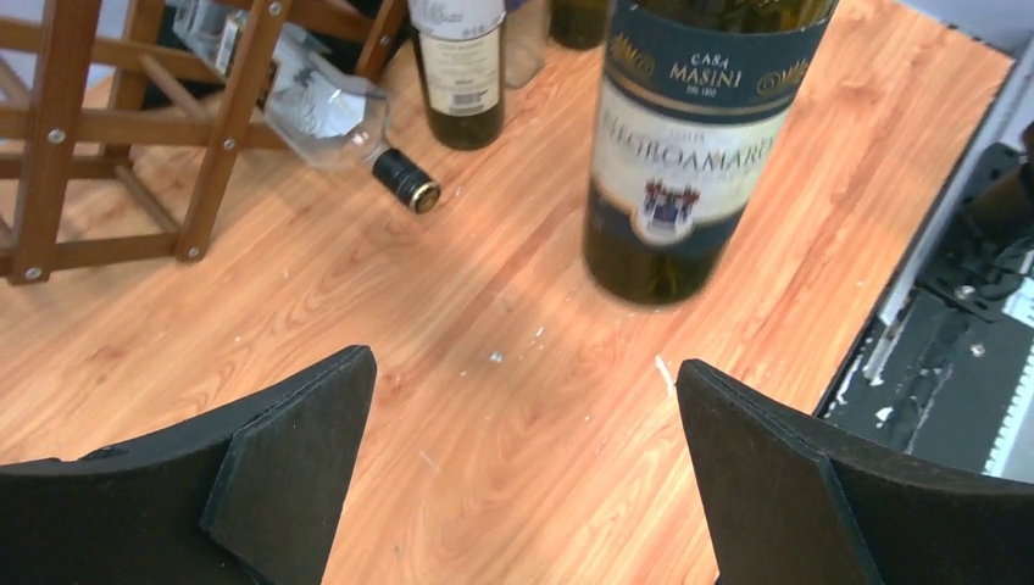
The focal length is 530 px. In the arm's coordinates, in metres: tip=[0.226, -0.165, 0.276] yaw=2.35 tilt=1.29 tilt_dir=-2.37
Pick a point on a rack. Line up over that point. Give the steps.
Rack: pixel (48, 121)
Where the gripper would land: (522, 468)
Gap right in the image: about -0.270 m
Gap up in the image: about 0.161 m
Image right, in the arm's axes = (cos(yaw), sin(yaw)) = (cos(2.35), sin(2.35)) = (-0.703, 0.711)
Image up, in the arm's axes = (-sin(yaw), cos(yaw)) = (-0.711, -0.703)
Move = gap right * image right + gap up * image up = -0.270 * (-0.703, 0.711) + 0.161 * (-0.711, -0.703) = (0.075, -0.305) m
New position = tip + move = (0.226, -0.165) + (0.075, -0.305) = (0.301, -0.470) m
Distance to move = sqrt(0.075^2 + (-0.305)^2) = 0.314 m
Lined up before moving (within 0.02 m)? 0.314 >= 0.02, so no
